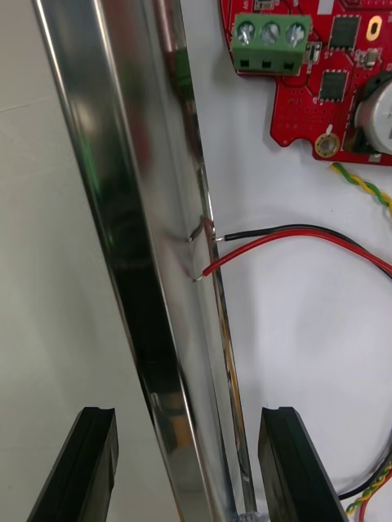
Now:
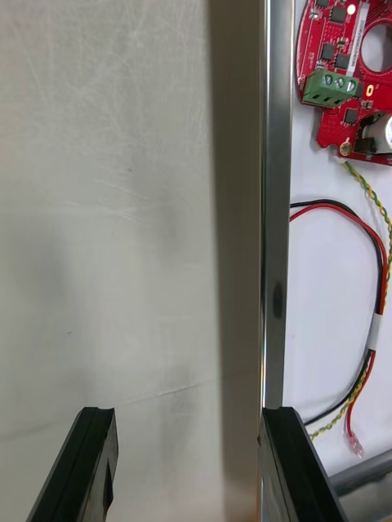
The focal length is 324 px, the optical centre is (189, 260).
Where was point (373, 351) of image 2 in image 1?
out of view
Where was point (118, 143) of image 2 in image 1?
out of view
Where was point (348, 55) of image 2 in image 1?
out of view
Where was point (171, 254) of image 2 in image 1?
out of view
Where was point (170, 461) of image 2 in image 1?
out of view
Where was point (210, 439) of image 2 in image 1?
out of view
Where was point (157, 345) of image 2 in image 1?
out of view
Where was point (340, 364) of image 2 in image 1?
out of view
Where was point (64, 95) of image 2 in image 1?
out of view
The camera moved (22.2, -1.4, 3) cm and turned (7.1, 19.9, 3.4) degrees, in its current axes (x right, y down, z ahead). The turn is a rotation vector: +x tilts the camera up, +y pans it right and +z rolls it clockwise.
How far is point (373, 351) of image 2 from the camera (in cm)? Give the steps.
Same point in image 1: out of view, so can't triangulate
Estimated depth ≈ 20.1 cm
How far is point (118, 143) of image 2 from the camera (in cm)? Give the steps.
Same point in image 1: out of view, so can't triangulate
Estimated depth ≈ 12.4 cm
